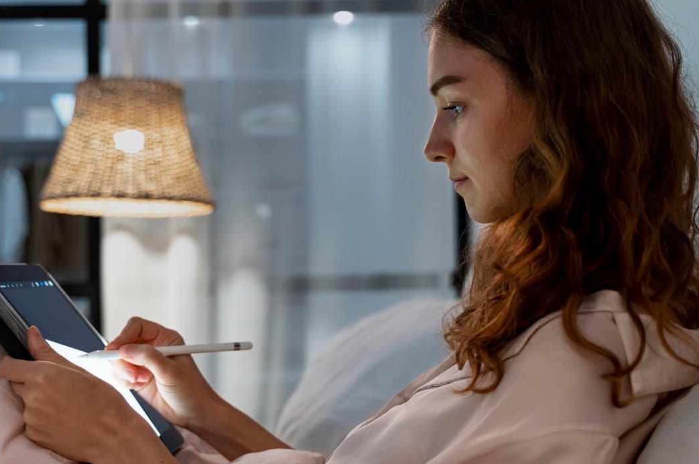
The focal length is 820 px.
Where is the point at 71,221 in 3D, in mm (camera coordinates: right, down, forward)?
(-1010, -37, 3006)

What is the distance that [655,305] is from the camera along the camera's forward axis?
75 centimetres

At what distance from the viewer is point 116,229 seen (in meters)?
2.79

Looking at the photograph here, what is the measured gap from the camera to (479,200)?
923 millimetres

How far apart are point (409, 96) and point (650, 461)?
221 centimetres

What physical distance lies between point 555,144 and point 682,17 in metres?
0.60

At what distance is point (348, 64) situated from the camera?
285cm

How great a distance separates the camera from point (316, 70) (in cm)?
284

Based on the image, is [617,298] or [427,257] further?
[427,257]

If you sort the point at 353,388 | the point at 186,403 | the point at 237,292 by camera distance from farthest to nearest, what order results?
1. the point at 237,292
2. the point at 353,388
3. the point at 186,403

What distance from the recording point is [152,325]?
44.9 inches

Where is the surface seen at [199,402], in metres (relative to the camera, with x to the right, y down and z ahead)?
(-0.21, 0.24, 1.15)

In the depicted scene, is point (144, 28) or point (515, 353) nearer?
point (515, 353)

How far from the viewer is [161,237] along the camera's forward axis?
110 inches

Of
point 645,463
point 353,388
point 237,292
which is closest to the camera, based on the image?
point 645,463

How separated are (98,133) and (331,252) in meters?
0.95

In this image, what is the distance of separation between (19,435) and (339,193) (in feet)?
6.70

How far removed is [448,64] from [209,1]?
2.13 m

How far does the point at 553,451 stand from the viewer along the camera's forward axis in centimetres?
72

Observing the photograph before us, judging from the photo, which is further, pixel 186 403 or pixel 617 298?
pixel 186 403

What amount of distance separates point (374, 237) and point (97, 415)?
79.9 inches

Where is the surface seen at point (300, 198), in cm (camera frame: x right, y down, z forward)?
(-17, -12, 281)

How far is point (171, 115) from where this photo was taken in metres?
2.22
